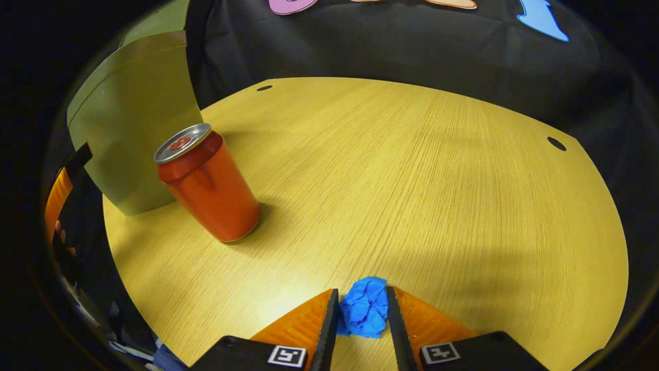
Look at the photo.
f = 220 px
<question>I'm wondering how far the red pop can located at (209,186) is from the spot at pixel (345,319).
(A) 5.6 inches (B) 2.6 inches</question>
<answer>(A)</answer>
<question>How far away from the viewer does the spot at pixel (406,288) sit?
(A) 5.6 inches (B) 10.5 inches (C) 3.0 inches</question>
<answer>(A)</answer>
<question>Estimate the true distance between the wooden tabletop located at (440,177) and the crumpled paper located at (365,308).
(A) 3.6 inches (B) 7.6 inches</question>
<answer>(B)</answer>
<question>From the camera, how far is the wooden tabletop located at (440,177)?
(A) 29.0 inches (B) 9.3 inches (C) 16.4 inches (D) 5.3 inches</question>
<answer>(B)</answer>
<question>Where along the depth axis is the red pop can located at (209,186), counting from the camera?
(A) 20.9 inches (B) 3.0 inches (C) 5.7 inches (D) 10.9 inches</question>
<answer>(C)</answer>
